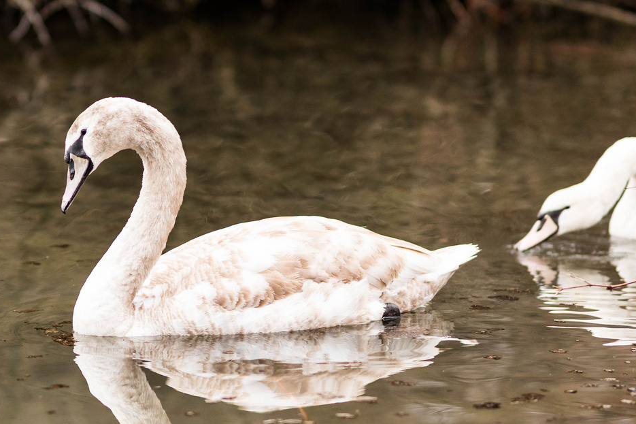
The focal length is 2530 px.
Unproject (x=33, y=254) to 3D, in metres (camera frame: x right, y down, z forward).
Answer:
(-1.69, 0.25, 15.06)

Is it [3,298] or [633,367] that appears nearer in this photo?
[633,367]

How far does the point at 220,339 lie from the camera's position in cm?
1236

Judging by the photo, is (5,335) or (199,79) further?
(199,79)

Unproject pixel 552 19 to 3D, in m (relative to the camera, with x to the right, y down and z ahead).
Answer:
(3.14, -2.57, 33.88)

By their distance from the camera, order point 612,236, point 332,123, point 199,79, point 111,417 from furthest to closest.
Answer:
1. point 199,79
2. point 332,123
3. point 612,236
4. point 111,417

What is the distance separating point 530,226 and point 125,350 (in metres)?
4.75

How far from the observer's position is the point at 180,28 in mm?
34104

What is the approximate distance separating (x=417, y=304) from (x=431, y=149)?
270 inches

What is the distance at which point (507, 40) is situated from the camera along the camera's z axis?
3087 cm

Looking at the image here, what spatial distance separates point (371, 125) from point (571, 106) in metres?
2.04

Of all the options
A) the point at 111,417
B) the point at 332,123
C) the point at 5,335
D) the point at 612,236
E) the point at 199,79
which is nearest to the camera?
the point at 111,417

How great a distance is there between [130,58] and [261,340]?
17.0 metres

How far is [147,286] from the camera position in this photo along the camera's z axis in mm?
12577

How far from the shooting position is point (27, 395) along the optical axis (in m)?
10.9

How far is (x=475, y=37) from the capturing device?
31838 millimetres

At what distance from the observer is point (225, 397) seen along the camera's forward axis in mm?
10821

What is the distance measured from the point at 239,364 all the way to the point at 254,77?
15.2 m

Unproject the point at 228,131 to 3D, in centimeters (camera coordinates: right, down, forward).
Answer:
(-77, -69, 2162)

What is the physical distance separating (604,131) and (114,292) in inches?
364

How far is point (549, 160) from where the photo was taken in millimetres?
19208

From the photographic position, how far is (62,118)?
74.9 ft

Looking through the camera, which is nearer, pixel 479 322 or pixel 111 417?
pixel 111 417
